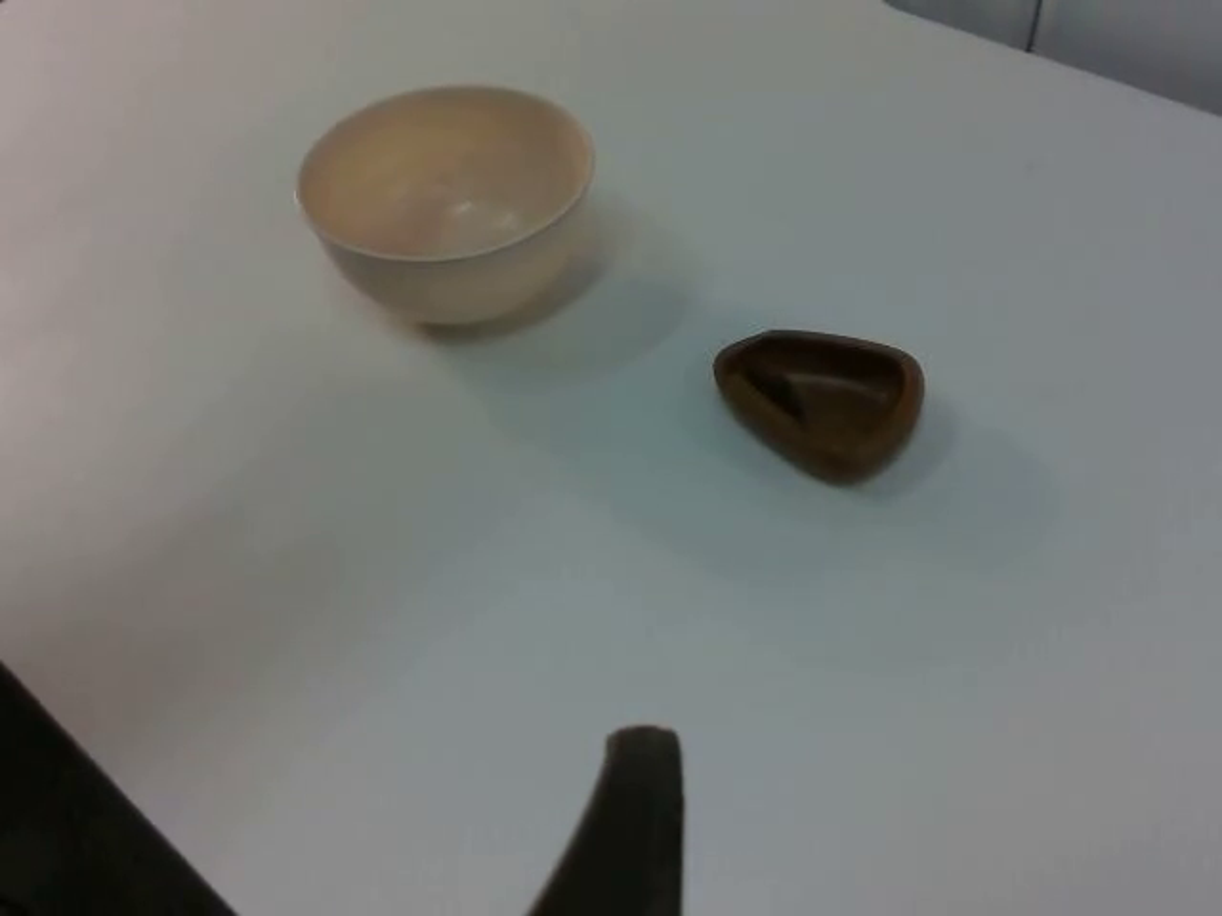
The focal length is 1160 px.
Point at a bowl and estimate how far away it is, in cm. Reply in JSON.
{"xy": [440, 195], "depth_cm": 63.5}
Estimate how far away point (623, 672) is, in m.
0.454
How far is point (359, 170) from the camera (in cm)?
60.6
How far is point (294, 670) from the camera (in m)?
0.463
